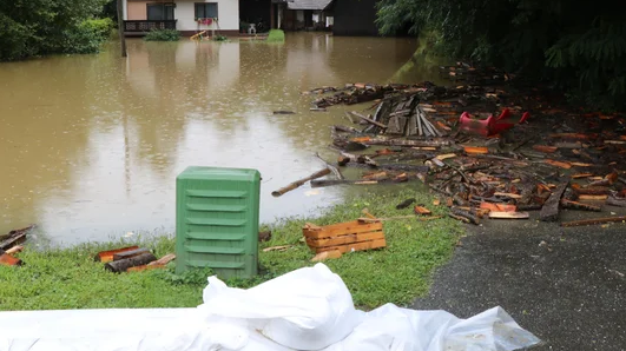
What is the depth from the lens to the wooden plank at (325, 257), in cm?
639.8
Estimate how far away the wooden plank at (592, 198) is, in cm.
841.4
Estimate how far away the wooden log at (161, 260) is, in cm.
650.2
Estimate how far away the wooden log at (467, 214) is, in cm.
771.7
